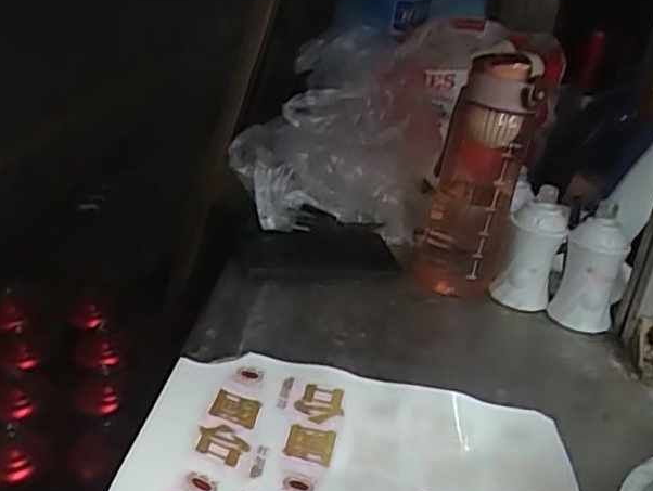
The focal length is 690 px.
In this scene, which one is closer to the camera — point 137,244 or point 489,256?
point 489,256

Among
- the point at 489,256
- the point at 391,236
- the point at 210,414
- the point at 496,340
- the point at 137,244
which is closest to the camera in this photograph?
the point at 210,414

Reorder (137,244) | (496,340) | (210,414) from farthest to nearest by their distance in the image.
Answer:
(137,244)
(496,340)
(210,414)

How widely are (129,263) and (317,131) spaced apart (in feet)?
3.098

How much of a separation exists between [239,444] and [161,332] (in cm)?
115.7

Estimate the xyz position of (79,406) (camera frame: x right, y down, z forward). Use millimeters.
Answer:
(-292, 191, 822)

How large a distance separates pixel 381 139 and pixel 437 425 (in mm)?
418

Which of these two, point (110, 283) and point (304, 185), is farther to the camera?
point (110, 283)

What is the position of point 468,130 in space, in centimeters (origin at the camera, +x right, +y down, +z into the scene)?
(14.1, -11.5, 69.0)

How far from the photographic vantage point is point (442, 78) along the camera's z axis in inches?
37.99

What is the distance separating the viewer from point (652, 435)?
0.539 metres

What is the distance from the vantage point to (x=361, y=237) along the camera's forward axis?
0.796 m

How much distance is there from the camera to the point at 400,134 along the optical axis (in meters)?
0.824

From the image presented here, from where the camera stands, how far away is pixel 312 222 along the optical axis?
820 millimetres

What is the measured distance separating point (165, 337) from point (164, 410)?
116.4 cm

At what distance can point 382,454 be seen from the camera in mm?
461

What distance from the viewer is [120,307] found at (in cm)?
162.3

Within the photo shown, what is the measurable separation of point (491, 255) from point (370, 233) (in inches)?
6.06

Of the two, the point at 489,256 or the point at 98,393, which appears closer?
the point at 489,256

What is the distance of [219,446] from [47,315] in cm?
66.5

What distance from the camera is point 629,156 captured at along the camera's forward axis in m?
0.872

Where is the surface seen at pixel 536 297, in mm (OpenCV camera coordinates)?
(212, 52, 697)

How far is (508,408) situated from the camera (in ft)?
1.642
